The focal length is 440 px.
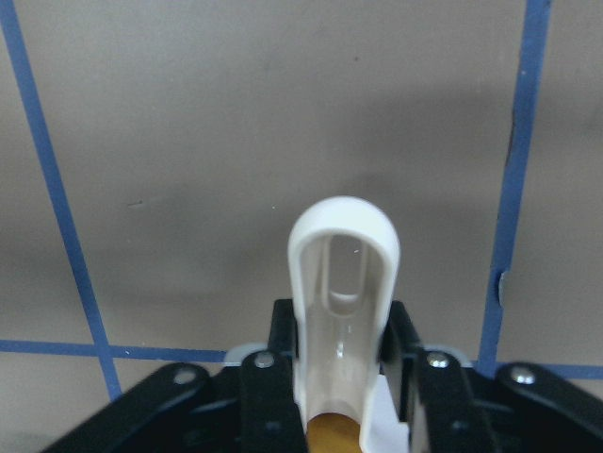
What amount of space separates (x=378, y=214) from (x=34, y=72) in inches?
7.73

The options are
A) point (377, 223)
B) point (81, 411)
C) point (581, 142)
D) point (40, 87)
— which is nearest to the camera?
point (377, 223)

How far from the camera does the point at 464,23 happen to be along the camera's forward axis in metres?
0.186

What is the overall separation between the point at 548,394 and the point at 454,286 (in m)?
0.136

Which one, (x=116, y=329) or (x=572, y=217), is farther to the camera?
(x=116, y=329)

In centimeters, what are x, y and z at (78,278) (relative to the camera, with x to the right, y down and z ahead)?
(-13.6, 3.2, 26.1)

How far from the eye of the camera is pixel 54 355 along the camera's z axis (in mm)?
284

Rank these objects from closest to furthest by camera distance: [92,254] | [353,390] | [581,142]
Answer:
[353,390] → [581,142] → [92,254]

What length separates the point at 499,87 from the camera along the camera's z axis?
19.4 centimetres

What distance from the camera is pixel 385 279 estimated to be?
0.127m

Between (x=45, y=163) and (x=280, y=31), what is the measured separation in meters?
0.145

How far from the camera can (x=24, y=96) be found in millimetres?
223

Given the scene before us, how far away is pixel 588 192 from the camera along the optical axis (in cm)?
20.4

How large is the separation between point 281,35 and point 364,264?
0.378 feet

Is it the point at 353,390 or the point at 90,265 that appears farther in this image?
the point at 90,265

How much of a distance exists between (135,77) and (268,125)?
6.9 cm

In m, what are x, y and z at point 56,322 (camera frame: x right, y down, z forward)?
(-0.157, 0.061, 0.274)

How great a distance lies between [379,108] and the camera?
0.664 feet

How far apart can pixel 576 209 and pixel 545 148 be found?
0.035 meters

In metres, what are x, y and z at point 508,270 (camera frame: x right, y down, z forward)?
(0.104, 0.023, 0.223)

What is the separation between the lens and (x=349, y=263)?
0.241 m

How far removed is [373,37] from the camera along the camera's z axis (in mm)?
192

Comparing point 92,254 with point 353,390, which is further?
point 92,254
